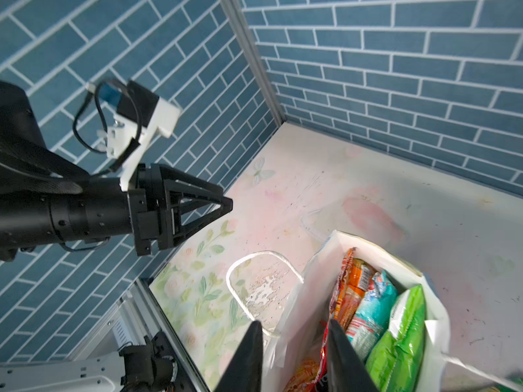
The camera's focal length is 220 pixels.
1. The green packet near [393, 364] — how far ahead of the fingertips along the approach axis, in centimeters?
Around 9.4 centimeters
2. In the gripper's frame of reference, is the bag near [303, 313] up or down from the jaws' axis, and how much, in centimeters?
Down by 17.6 centimeters
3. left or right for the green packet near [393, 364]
Right
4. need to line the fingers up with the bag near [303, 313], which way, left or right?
Right
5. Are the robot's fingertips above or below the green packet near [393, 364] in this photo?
Above
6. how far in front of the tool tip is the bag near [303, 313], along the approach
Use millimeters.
Around 147 millimeters
